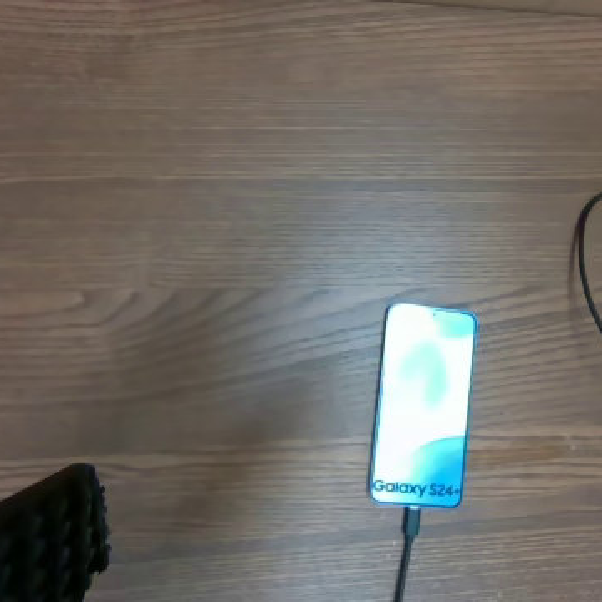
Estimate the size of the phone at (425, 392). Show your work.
Actual size: about 15.7 cm
Endpoints: (414, 505), (434, 308)
Size in the image = sqrt((434 - 414)^2 + (505 - 308)^2) = 198 px
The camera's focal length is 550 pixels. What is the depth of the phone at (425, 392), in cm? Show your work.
Distance from the camera = focal length * actual size / size in the image = 550 * 15.7 / 198 = 43.6 cm
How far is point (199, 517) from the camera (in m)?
0.411
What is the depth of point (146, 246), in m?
0.426
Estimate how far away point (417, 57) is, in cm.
48.0
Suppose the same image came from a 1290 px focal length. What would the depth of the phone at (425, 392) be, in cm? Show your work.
Distance from the camera = focal length * actual size / size in the image = 1290 * 15.7 / 198 = 102.3 cm
